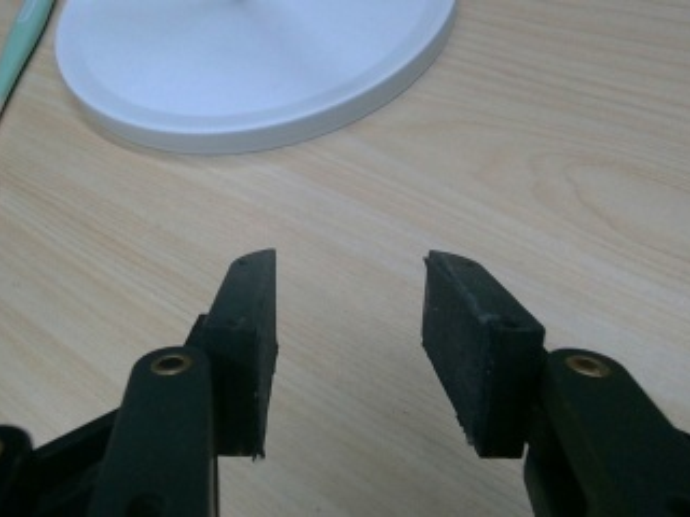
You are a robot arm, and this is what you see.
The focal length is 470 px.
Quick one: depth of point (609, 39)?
215 millimetres
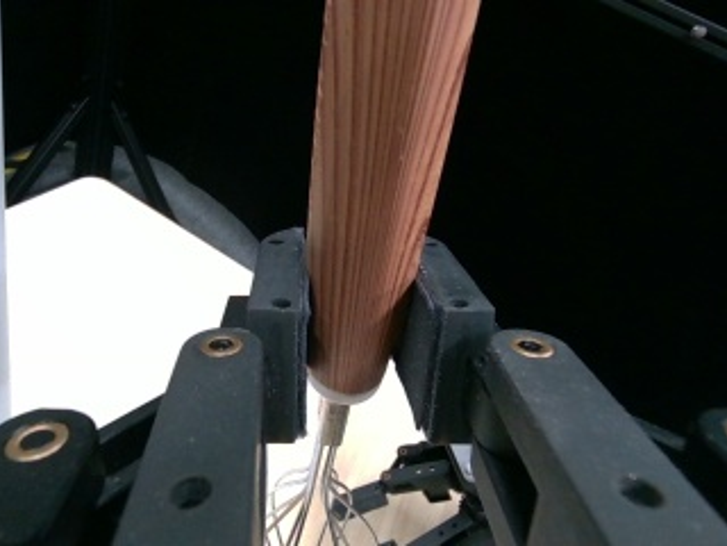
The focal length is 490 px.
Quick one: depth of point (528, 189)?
1035 millimetres
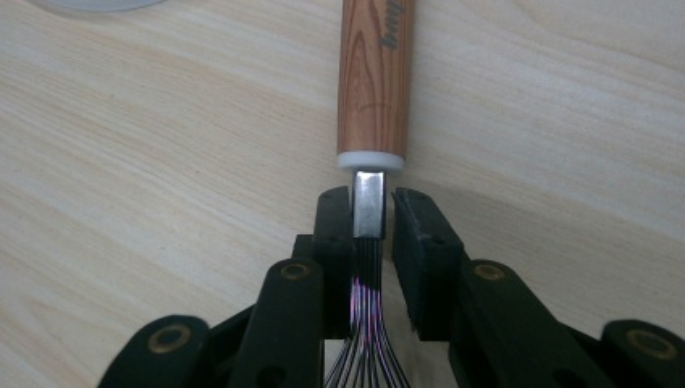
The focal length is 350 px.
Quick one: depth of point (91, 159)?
151 millimetres
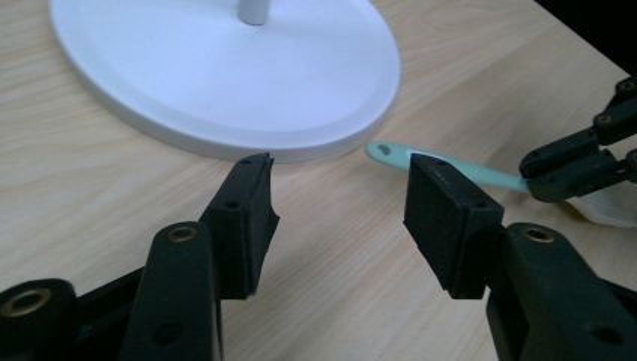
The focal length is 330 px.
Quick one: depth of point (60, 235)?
124 millimetres
